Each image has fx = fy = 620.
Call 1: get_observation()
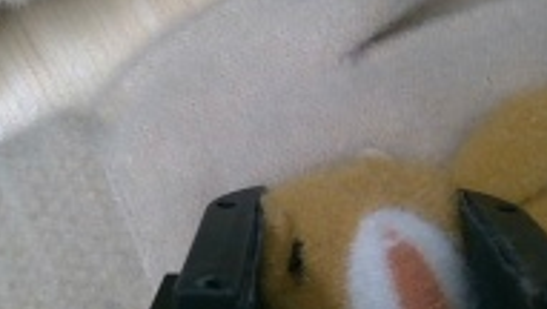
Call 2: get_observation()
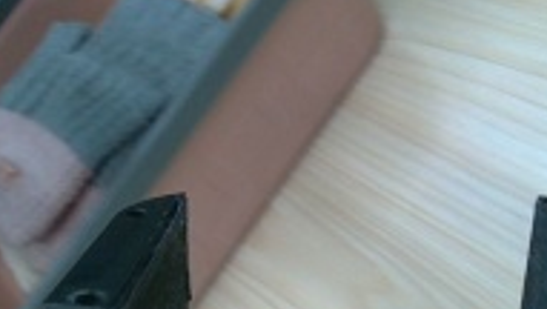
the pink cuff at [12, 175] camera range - 0.294 metres
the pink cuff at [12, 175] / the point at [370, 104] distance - 0.173 metres
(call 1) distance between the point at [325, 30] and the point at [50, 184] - 0.063 metres
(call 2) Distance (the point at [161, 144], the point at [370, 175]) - 0.101 metres
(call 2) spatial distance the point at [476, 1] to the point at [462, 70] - 0.040 metres
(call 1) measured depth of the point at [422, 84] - 0.096 metres
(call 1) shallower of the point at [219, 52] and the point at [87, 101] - The point at [219, 52]
